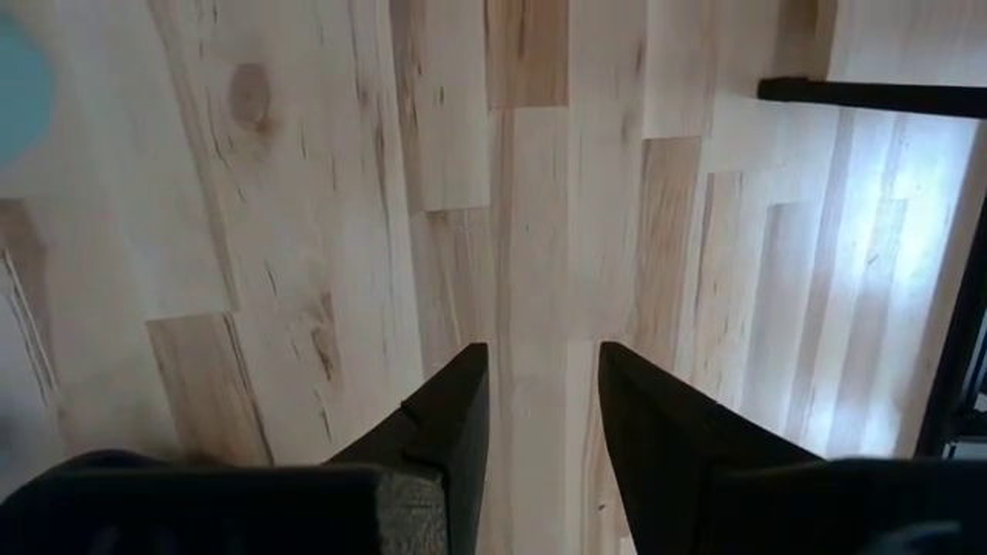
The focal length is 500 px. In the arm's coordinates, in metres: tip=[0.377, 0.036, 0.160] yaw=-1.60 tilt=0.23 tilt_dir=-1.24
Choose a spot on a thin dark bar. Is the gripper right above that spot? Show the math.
Thin dark bar: pixel (944, 100)
Spot straight below the gripper: (455, 229)
Offset right in the image ≈ 0.177 m
Offset up in the image ≈ 0.061 m
Image right, in the arm's axes = (cos(yaw), sin(yaw)) = (cos(-1.60), sin(-1.60)) = (-0.029, -1.000)
Image up, in the arm's axes = (-sin(yaw), cos(yaw)) = (1.000, -0.029)
Move = offset right × image right + offset up × image up = 0.177 × (-0.029, -1.000) + 0.061 × (1.000, -0.029) = (0.056, -0.179) m
Goal = tip + move = (0.377, 0.036) + (0.056, -0.179) = (0.433, -0.143) m
Length of the move = √(0.056² + (-0.179)²) = 0.188 m
Lined up (within 0.02 m)? 0.188 ≥ 0.02, so no
